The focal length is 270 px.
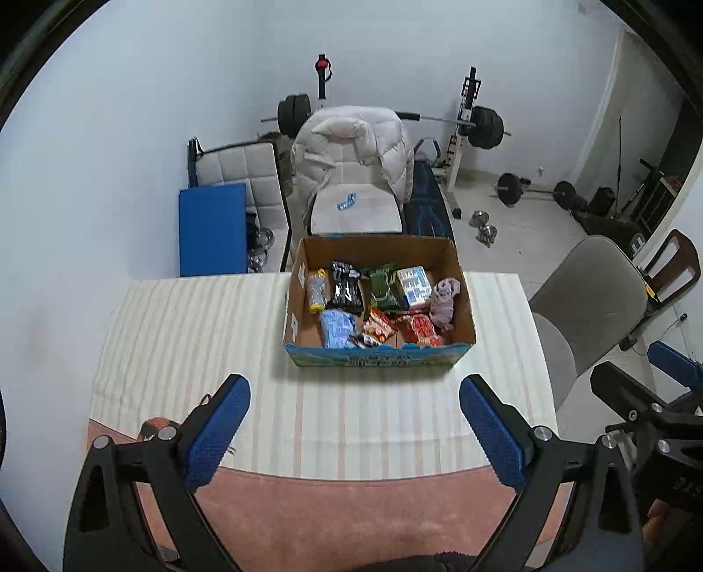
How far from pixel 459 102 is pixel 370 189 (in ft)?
3.68

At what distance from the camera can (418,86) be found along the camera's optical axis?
1413mm

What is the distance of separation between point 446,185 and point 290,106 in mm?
1261

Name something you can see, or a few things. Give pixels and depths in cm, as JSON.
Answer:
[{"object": "purple cloth", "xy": [445, 300], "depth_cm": 49.3}, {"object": "cardboard box", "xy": [378, 355], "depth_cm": 44.0}, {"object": "table", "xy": [185, 335], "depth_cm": 53.9}]

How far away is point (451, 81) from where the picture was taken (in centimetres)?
135.0

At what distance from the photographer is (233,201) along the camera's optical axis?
912mm

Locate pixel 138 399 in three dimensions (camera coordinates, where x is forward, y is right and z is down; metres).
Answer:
(0.442, -0.489, 0.237)

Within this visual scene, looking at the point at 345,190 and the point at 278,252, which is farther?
the point at 345,190

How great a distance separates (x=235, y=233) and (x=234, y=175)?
0.813 feet

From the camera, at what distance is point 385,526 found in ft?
1.12

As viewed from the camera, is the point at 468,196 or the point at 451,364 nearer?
the point at 451,364

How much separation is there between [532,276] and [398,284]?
142.7cm

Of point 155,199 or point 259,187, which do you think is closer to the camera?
point 155,199

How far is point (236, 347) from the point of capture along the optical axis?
1.732 feet

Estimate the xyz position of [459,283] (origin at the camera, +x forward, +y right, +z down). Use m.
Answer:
(0.496, 0.207, -0.023)

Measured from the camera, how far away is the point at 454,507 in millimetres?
353

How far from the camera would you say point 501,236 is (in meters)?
1.68

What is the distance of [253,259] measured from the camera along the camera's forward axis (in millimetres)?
1019
